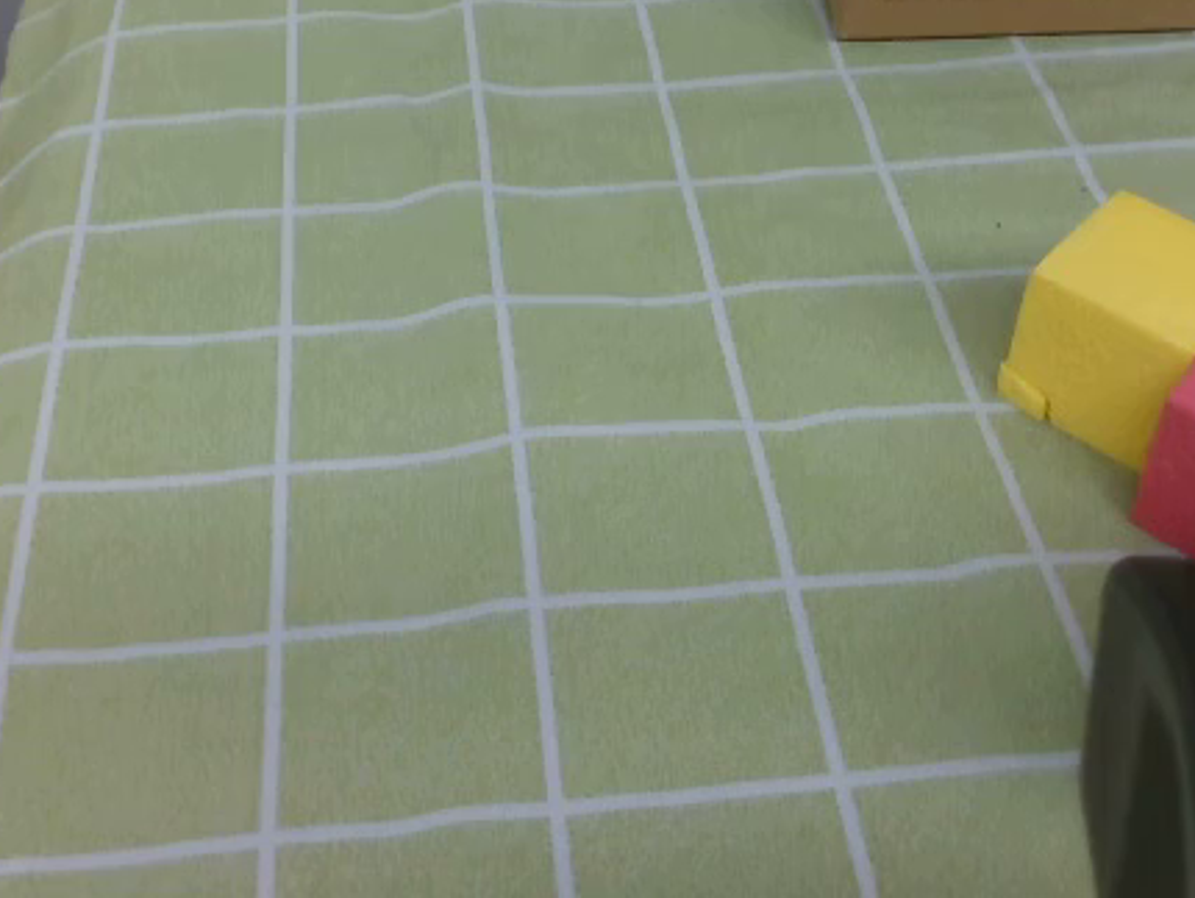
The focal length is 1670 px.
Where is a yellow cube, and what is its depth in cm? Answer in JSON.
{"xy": [1140, 287], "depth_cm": 32.4}
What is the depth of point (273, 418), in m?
0.35
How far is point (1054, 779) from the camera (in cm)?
28.5
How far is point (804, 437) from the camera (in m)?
0.34
